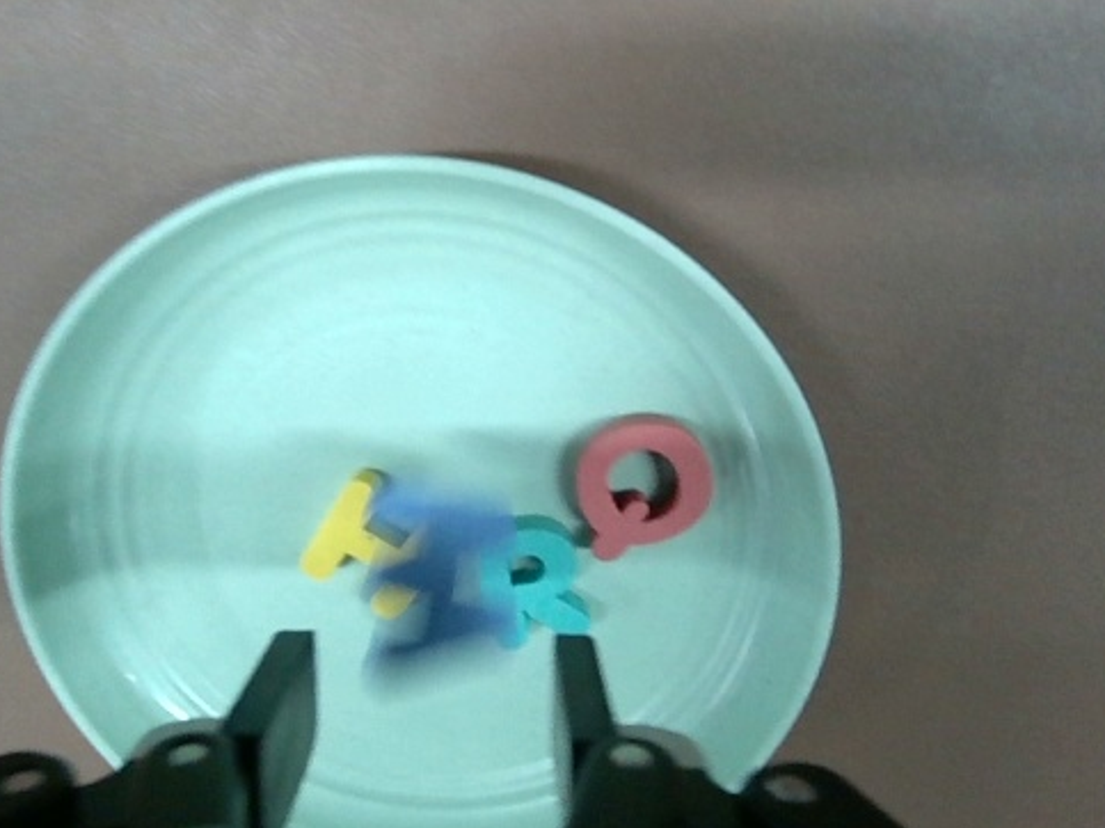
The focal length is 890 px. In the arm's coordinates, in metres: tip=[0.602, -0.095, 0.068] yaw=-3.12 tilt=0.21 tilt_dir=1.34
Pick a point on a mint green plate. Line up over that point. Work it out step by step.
Mint green plate: pixel (438, 319)
Spot straight below the gripper: (460, 542)
Error right in the picture ≈ -0.004 m
Error up in the picture ≈ 0.058 m
Picture right, in the arm's axes = (cos(yaw), sin(yaw)) = (cos(-3.12), sin(-3.12)) = (-1.000, -0.022)
Picture up, in the arm's axes = (-sin(yaw), cos(yaw)) = (0.022, -1.000)
Move = error right × picture right + error up × picture up = -0.004 × (-1.000, -0.022) + 0.058 × (0.022, -1.000) = (0.005, -0.058) m
Goal = tip + move = (0.602, -0.095) + (0.005, -0.058) = (0.607, -0.153) m
Distance to move = √(0.005² + (-0.058)²) = 0.058 m
Lined up before moving (within 0.02 m)? 0.058 ≥ 0.02, so no
